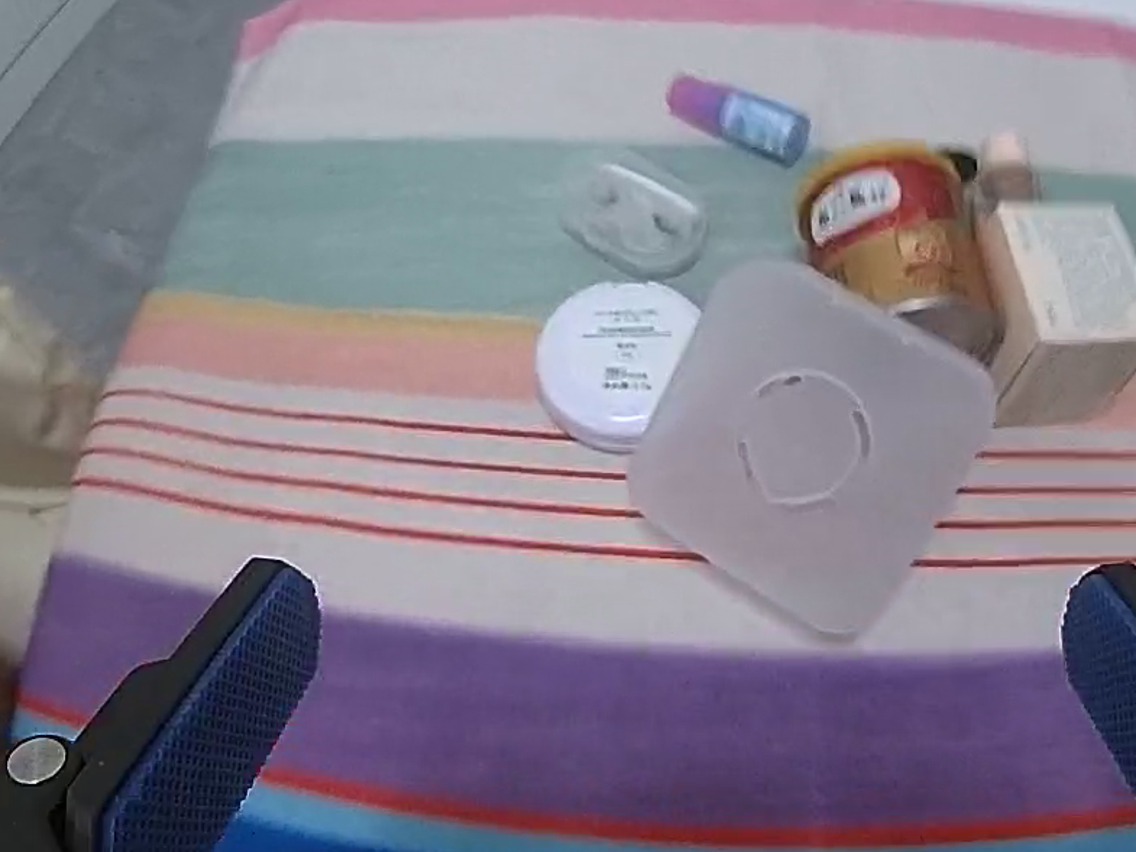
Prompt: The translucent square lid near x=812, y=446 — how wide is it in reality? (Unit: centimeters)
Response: 7.8 centimeters

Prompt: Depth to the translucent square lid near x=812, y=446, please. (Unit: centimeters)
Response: 22.2 centimeters

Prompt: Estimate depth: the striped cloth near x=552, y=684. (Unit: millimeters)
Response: 229 millimeters

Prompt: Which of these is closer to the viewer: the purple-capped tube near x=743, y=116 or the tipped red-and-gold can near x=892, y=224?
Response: The tipped red-and-gold can

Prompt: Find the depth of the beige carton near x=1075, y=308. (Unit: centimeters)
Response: 24.0 centimeters

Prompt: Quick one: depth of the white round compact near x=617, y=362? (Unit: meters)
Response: 0.269 meters

